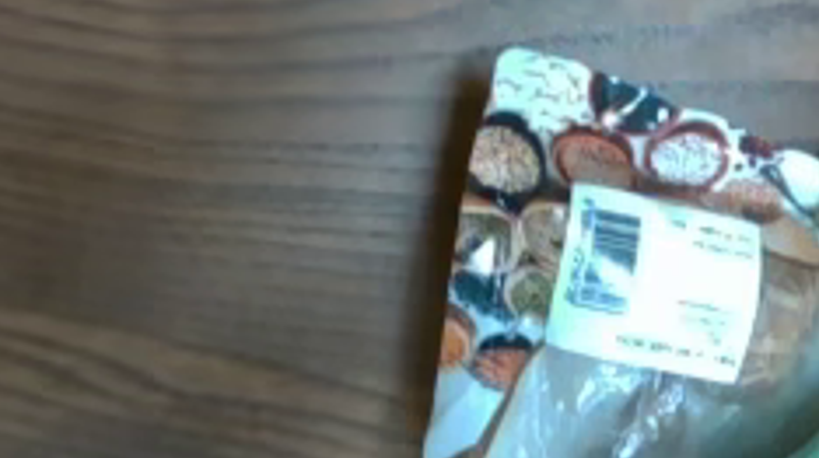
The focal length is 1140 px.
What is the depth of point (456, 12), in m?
0.292
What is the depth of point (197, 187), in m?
0.295
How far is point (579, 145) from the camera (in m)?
0.280
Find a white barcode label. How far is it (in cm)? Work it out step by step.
Position in the image: (652, 305)
Opposite edges: (561, 264), (753, 303)
Apparent size = √((753 - 561)² + (303 - 264)²) = 196 px
Real size ≈ 4.9 cm
Distance from the camera = focal length × real size / apparent size = 1140 × 4.9 / 196 = 28.5 cm
